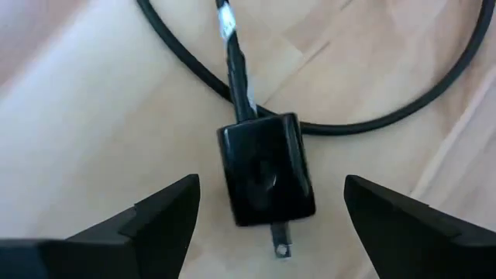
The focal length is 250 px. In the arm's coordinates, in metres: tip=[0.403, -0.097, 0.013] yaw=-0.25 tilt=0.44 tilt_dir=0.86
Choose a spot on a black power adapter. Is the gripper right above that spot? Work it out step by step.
Black power adapter: pixel (265, 166)
Spot straight below the gripper: (273, 185)
Offset right in the image ≈ -0.008 m
Offset up in the image ≈ 0.010 m
Image right, in the arm's axes = (cos(yaw), sin(yaw)) = (cos(-0.25), sin(-0.25)) = (0.969, -0.247)
Image up, in the arm's axes = (-sin(yaw), cos(yaw)) = (0.247, 0.969)
Move = offset right × image right + offset up × image up = -0.008 × (0.969, -0.247) + 0.010 × (0.247, 0.969) = (-0.005, 0.012) m
Goal = tip + move = (0.403, -0.097) + (-0.005, 0.012) = (0.398, -0.085) m
Distance to move = √((-0.005)² + 0.012²) = 0.013 m
Lined up (within 0.02 m)? 0.013 < 0.02, so yes
